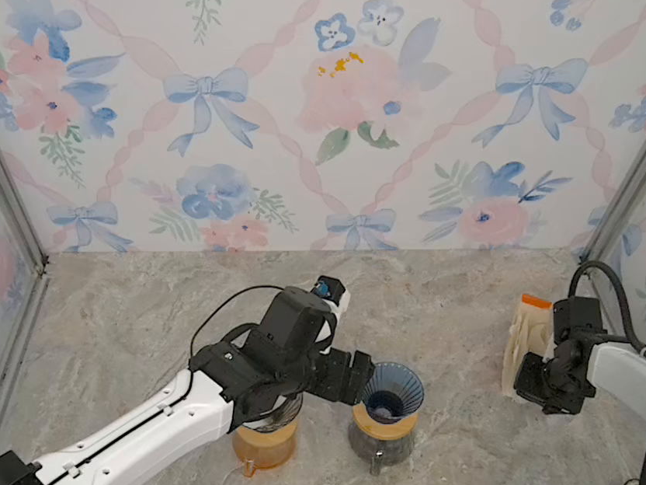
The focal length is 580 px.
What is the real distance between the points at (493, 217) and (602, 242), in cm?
23.4
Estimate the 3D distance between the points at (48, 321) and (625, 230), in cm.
116.0
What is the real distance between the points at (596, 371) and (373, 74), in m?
0.584
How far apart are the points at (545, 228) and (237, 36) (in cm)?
73.4
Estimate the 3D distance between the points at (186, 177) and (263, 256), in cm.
23.0
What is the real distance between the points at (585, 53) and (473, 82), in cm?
17.6
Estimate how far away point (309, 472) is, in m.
0.932
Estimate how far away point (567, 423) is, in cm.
99.0
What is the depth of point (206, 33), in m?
0.912
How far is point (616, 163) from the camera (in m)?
1.097
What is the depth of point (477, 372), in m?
1.051
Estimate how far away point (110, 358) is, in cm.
107.3
